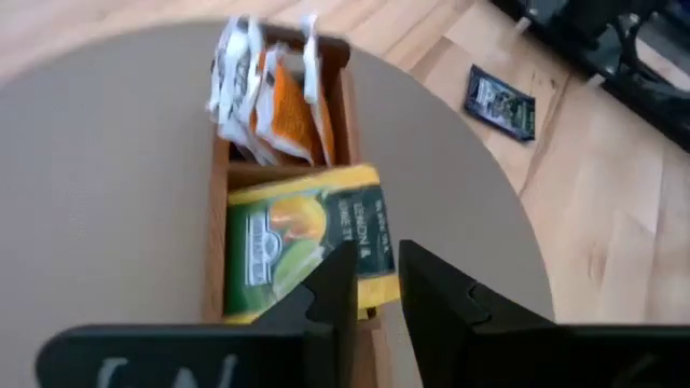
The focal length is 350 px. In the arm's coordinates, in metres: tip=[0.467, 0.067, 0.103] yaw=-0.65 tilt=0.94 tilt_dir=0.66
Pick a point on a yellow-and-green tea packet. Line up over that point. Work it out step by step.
Yellow-and-green tea packet: pixel (303, 243)
Spot straight below the gripper: (305, 322)
Offset right in the image ≈ -0.016 m
Offset up in the image ≈ 0.022 m
Image right, in the arm's axes = (cos(yaw), sin(yaw)) = (cos(-0.65), sin(-0.65)) = (0.796, -0.605)
Image up, in the arm's axes = (-sin(yaw), cos(yaw)) = (0.605, 0.796)
Move = offset right * image right + offset up * image up = -0.016 * (0.796, -0.605) + 0.022 * (0.605, 0.796) = (0.001, 0.027) m
New position = tip + move = (0.467, 0.067) + (0.001, 0.027) = (0.468, 0.094) m
Length of the move = sqrt(0.001^2 + 0.027^2) = 0.027 m
Lined up already (within 0.02 m)? 0.027 >= 0.02, so no
